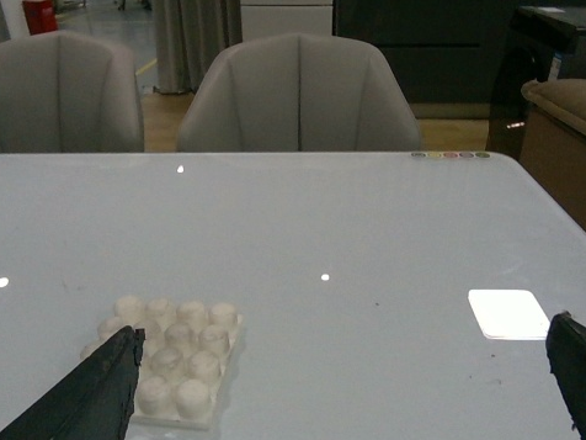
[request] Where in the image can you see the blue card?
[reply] I don't see a blue card.
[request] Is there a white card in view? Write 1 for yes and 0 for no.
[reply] 1
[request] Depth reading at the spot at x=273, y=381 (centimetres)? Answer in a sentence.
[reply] The distance from the camera to the spot at x=273, y=381 is 43.2 centimetres.
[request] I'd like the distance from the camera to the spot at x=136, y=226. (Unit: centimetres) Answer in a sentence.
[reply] The distance from the camera to the spot at x=136, y=226 comes out to 67.2 centimetres.
